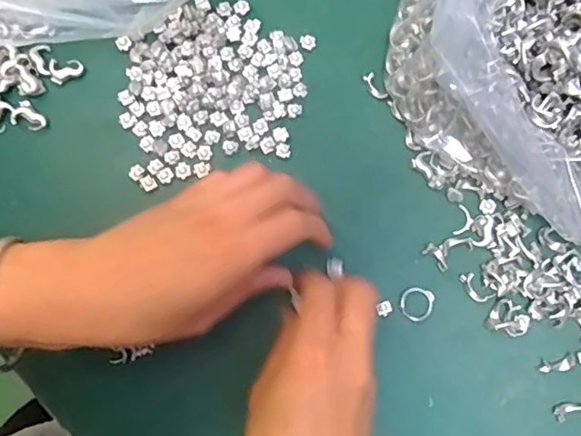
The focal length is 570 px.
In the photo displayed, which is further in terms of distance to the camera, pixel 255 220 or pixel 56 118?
pixel 56 118

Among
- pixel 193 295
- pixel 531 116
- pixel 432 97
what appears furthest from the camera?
pixel 432 97

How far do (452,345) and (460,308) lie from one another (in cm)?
2.2

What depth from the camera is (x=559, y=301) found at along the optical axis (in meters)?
0.324

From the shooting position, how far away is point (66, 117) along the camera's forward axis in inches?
14.05

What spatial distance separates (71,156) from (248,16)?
142 millimetres

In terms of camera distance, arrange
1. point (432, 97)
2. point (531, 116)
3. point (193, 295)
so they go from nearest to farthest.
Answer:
point (193, 295) < point (531, 116) < point (432, 97)

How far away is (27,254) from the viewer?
0.891 ft

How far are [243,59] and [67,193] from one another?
135 mm

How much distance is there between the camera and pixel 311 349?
0.264 m

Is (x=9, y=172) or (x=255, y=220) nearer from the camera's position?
(x=255, y=220)

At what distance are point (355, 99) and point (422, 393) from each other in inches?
7.19

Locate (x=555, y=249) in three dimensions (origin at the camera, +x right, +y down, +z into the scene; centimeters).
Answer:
(15.9, 1.9, 33.3)

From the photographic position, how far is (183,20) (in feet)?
1.185

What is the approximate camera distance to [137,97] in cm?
35.5

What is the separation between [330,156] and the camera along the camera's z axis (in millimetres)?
352

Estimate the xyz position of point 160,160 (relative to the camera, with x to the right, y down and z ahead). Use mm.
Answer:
(-79, -35, 348)

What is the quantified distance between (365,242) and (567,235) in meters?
0.122

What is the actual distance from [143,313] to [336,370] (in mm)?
91

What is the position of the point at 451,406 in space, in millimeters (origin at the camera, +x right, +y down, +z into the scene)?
(92, 108, 320)

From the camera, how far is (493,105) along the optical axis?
12.12 inches

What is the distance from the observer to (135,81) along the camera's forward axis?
35.6 cm

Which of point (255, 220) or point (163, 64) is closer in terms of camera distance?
point (255, 220)
